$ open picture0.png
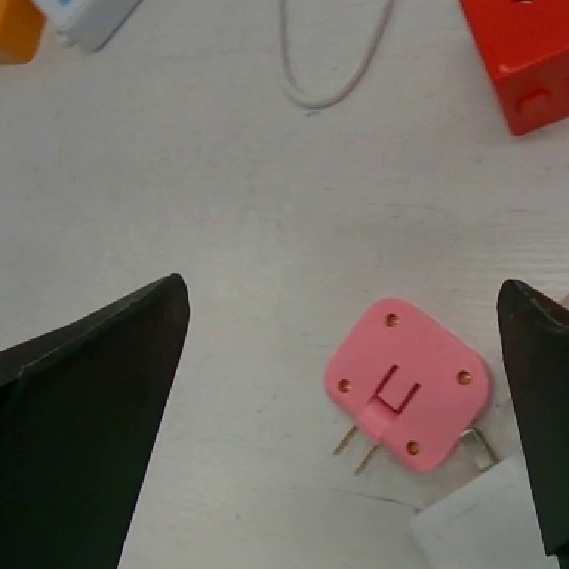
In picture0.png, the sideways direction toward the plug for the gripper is right.
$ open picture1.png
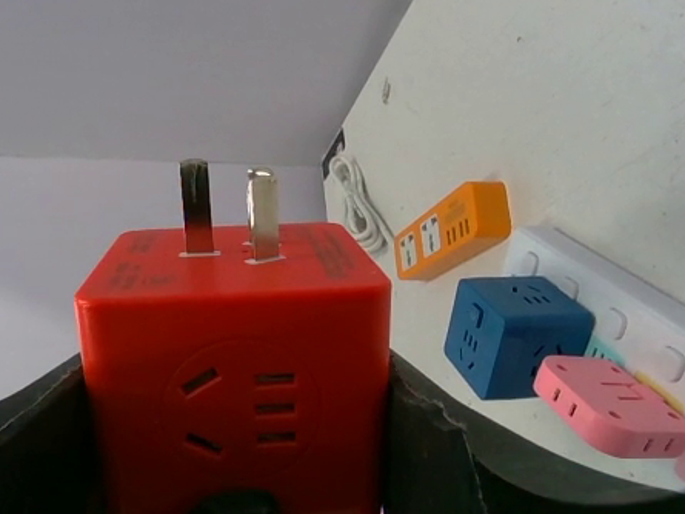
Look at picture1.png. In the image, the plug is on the left.
